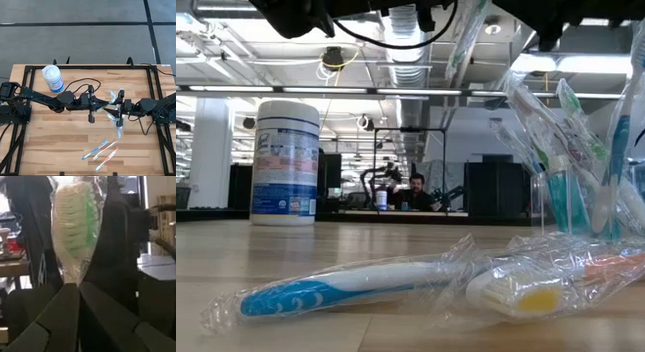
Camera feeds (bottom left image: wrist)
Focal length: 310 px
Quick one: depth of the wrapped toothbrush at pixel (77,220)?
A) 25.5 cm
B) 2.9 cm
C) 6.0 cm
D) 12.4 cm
D)
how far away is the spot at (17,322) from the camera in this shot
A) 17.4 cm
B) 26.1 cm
A)
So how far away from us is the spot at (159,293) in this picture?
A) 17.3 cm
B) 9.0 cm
A)
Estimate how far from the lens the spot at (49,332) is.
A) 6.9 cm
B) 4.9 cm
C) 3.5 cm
A)
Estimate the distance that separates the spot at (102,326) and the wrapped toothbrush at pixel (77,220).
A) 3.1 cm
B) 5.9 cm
B)
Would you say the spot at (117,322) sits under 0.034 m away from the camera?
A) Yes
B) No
B)
